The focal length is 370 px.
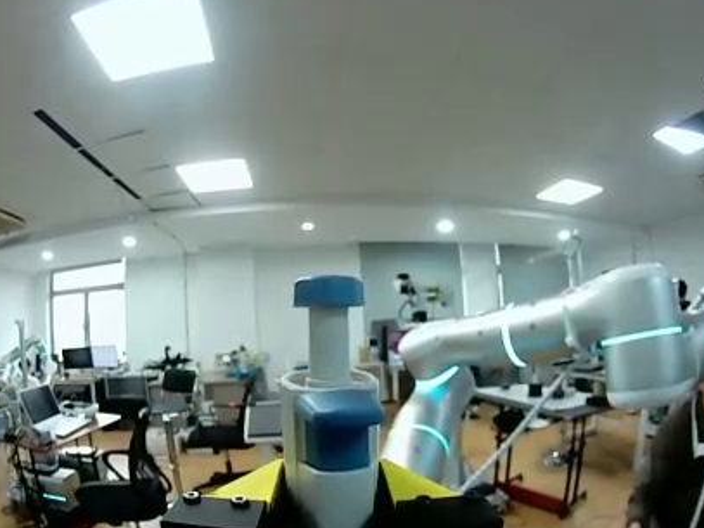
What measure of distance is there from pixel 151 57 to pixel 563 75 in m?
2.302

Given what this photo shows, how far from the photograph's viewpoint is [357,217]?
4428 mm

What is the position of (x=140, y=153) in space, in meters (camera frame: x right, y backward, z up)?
(-1.594, -2.433, 0.930)

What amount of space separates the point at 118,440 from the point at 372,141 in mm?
4248

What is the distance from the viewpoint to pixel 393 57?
183.9cm

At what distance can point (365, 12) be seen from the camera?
147.8 cm

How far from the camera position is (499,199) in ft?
13.702

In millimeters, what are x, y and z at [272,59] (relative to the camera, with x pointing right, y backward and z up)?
(-405, -1763, 1140)

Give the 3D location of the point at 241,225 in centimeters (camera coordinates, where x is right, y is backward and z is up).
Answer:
(-134.7, -438.8, 49.6)

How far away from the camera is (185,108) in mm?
2042

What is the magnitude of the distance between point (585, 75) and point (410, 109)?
124.0 centimetres

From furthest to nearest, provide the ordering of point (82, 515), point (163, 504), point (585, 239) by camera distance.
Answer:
point (585, 239), point (82, 515), point (163, 504)

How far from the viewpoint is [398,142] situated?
9.446ft

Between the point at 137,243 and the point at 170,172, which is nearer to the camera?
the point at 170,172

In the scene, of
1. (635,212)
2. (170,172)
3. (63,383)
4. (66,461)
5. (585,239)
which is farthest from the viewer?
(585,239)

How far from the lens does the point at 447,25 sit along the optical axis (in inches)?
60.86

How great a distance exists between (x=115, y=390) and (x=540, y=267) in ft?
23.617

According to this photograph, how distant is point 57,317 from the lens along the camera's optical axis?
4.640m

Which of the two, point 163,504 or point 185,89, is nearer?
point 163,504

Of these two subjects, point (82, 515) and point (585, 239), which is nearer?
point (82, 515)

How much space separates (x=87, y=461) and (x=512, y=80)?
3835mm

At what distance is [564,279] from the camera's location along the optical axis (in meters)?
5.967

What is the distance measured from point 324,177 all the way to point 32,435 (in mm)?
3142
